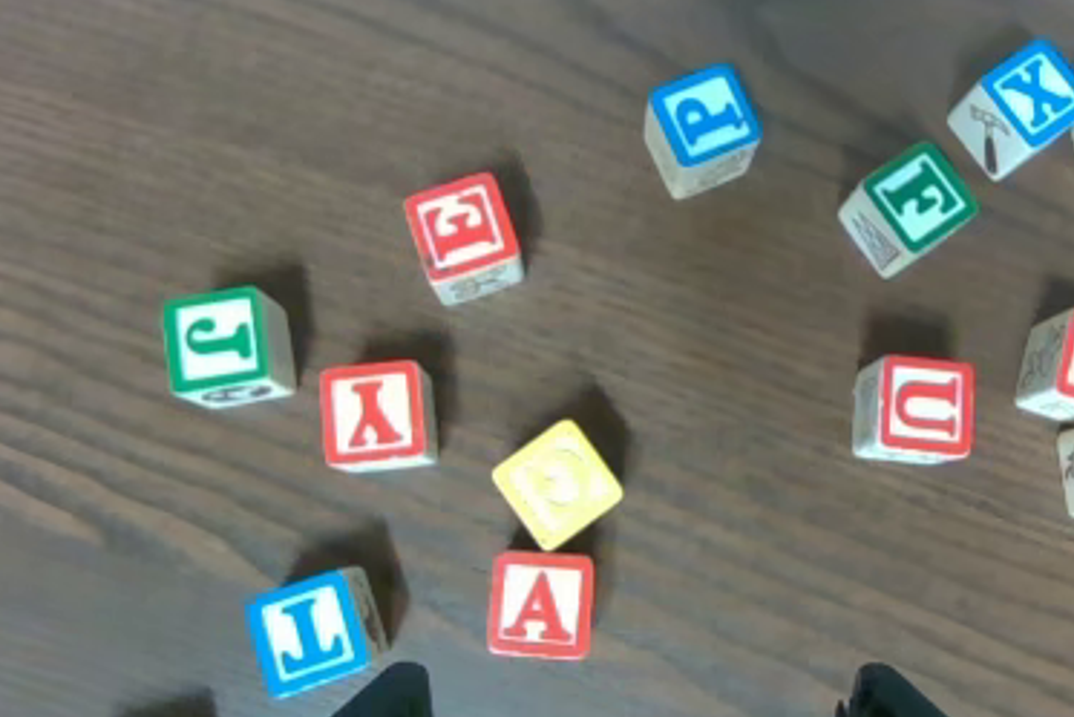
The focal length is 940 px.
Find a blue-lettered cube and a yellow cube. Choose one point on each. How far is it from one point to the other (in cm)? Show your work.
Blue-lettered cube: pixel (1023, 102), depth ≈ 31.4 cm
Yellow cube: pixel (557, 485), depth ≈ 28.6 cm
Difference across the image ≈ 19.9 cm
Depth difference = 31.4 - 28.6 = 2.8 cm
Distance = √(difference across the image² + depth difference²) = √(19.9² + 2.8²) = 20.1 cm
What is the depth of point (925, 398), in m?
0.295
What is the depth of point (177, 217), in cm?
32.3
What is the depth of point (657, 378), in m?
0.323
